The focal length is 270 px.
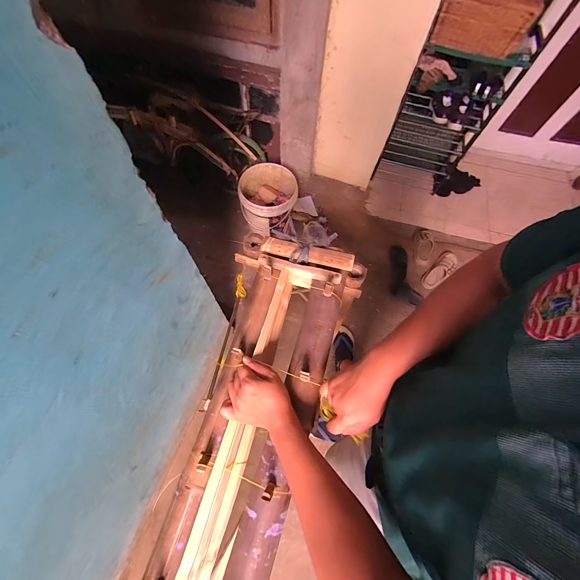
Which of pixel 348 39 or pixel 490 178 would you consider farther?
pixel 490 178

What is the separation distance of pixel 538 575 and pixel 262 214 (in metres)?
1.40

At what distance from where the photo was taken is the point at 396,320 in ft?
4.94

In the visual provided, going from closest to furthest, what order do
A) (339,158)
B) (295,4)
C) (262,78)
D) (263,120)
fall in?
(295,4), (262,78), (263,120), (339,158)

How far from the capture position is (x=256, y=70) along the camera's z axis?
50.30 inches

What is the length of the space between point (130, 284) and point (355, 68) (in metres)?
1.40

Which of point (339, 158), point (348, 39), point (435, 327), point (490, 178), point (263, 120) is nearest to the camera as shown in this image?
point (435, 327)

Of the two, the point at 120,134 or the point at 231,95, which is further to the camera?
the point at 231,95

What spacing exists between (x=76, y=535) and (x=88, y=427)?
0.36m

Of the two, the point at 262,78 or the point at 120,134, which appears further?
the point at 262,78

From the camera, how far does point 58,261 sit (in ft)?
1.26

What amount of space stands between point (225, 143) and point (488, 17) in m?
1.34

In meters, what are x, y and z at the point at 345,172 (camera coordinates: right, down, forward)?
(0.375, -0.791, 1.809)

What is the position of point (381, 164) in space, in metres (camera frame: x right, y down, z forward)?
(0.625, -0.862, 1.845)

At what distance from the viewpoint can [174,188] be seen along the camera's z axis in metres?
1.69

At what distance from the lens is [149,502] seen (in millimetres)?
1145

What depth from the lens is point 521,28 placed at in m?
1.23

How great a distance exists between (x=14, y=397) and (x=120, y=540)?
93.8 cm

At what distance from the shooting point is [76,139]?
1.145 ft

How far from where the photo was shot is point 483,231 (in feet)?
6.00

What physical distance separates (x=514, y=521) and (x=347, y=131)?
5.772 feet

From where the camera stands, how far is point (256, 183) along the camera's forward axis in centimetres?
152.8

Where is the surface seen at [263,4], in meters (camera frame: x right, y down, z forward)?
(-0.119, -1.268, 1.196)
